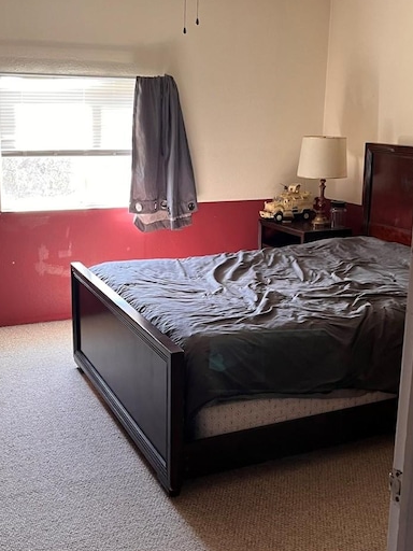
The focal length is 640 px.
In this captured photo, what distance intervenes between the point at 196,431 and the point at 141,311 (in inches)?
25.6

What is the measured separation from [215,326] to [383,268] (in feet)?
4.95

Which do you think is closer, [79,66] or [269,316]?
[269,316]

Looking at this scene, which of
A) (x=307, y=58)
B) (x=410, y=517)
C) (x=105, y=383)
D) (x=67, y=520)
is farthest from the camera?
(x=307, y=58)

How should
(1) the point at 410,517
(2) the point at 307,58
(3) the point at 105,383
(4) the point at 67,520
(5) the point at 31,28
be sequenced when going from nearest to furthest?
1. (1) the point at 410,517
2. (4) the point at 67,520
3. (3) the point at 105,383
4. (5) the point at 31,28
5. (2) the point at 307,58

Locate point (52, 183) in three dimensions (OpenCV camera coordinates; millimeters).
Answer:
(-1159, -690, 4715)

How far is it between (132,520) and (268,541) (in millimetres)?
535

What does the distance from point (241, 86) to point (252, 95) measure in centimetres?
12

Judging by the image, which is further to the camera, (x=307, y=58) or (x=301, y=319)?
(x=307, y=58)

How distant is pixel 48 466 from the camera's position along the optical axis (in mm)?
2904

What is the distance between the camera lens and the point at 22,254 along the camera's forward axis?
468cm

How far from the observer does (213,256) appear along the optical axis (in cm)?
405

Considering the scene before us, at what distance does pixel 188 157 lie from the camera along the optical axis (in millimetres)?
4971

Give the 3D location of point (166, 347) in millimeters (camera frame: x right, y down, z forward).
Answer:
(-166, 290, 2597)

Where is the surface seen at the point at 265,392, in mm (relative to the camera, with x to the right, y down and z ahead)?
(248, 499, 2763)

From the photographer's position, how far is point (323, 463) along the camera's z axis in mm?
2988

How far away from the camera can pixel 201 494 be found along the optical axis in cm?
272

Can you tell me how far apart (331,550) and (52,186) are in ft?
10.8

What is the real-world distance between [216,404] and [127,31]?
3.12 metres

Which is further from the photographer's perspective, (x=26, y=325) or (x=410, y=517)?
(x=26, y=325)

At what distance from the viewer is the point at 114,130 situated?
15.8 ft

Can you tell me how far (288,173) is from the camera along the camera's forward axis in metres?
5.50

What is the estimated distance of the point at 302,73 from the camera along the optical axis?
5.34 metres
